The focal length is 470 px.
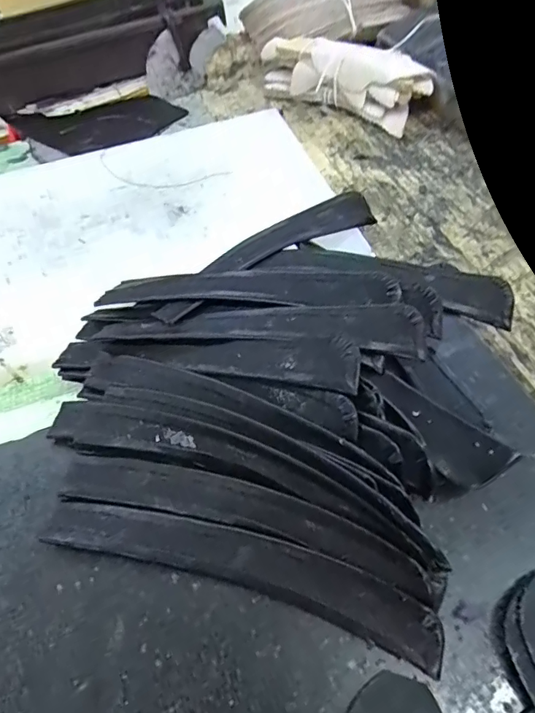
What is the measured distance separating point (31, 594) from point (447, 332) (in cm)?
22.5

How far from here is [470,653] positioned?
0.552ft

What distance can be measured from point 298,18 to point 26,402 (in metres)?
0.45

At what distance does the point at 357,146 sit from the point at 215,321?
25.7 cm

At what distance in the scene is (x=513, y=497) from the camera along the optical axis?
19.8 cm

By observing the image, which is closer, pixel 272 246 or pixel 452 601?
pixel 452 601

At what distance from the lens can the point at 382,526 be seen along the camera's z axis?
0.17m

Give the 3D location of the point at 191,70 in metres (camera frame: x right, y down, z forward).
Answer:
(-0.079, -0.299, 0.487)

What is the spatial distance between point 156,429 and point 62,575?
0.228 feet

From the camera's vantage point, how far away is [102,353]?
0.24m

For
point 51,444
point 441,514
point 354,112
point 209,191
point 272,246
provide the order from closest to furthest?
point 441,514 → point 51,444 → point 272,246 → point 209,191 → point 354,112

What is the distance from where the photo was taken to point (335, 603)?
6.88 inches

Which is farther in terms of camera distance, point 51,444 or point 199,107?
point 199,107

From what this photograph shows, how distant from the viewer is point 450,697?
162mm

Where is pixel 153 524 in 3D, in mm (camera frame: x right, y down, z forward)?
(-49, 72, 200)

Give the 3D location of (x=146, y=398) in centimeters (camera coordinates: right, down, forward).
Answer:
(-5.7, 2.0, 22.1)

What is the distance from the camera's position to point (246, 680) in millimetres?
168

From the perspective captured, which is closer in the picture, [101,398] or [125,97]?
[101,398]

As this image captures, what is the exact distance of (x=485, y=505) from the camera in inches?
7.74

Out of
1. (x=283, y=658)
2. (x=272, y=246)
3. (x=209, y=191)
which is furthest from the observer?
(x=209, y=191)

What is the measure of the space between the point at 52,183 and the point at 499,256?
33.1cm

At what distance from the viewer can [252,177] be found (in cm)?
35.4

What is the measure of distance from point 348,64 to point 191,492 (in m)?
0.40
